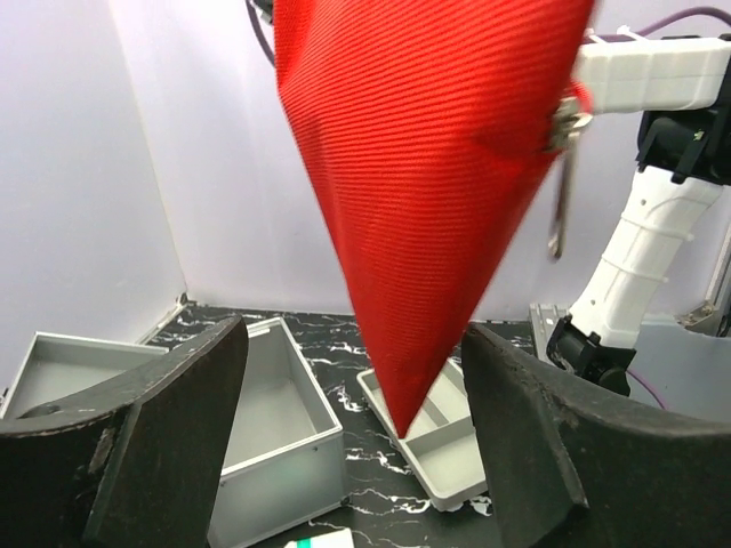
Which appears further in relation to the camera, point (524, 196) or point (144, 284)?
point (144, 284)

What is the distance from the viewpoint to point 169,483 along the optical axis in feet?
0.297

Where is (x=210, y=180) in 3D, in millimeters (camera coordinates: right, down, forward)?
(-290, -190, 884)

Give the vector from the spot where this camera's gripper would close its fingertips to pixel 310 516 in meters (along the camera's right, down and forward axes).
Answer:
(-0.050, 0.247, 0.345)

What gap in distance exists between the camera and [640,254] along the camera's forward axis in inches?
18.12

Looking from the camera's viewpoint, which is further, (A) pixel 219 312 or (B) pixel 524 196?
(A) pixel 219 312

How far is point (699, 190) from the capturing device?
42.1 cm

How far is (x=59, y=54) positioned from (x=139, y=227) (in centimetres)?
31.6

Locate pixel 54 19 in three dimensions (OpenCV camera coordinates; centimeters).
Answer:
(-46.7, -39.6, 68.2)

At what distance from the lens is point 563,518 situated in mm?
75

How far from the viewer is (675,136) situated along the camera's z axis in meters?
0.424

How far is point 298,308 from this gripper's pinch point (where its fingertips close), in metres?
0.829

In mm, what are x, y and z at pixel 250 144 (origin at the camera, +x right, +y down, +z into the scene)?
(-197, -246, 828)

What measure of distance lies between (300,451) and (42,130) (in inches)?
24.60

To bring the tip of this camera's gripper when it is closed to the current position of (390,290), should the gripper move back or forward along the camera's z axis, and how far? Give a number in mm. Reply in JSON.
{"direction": "back", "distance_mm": 40}

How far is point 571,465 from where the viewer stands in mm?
72

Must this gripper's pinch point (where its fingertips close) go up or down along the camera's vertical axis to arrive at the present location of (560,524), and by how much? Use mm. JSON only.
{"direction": "down", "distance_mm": 24}

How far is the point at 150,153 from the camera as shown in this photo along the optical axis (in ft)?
2.927

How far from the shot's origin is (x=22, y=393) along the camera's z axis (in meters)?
0.471

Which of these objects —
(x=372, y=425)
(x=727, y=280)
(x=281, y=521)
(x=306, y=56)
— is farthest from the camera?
(x=727, y=280)

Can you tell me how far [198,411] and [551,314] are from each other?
2.650ft

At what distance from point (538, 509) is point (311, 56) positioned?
0.120m

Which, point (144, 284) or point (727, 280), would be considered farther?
point (144, 284)

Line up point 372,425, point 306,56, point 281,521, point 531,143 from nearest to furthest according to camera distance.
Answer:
point 531,143, point 306,56, point 281,521, point 372,425

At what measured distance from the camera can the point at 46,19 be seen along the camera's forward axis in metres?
0.670

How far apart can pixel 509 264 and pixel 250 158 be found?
519mm

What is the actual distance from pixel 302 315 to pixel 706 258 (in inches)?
28.01
